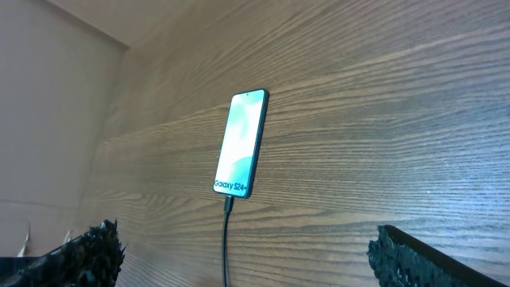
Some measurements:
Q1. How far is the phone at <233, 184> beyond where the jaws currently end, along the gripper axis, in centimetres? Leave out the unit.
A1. 23.6

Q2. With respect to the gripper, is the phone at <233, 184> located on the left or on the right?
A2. left

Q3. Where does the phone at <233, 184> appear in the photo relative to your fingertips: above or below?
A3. above

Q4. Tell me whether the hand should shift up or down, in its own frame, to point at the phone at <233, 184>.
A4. down

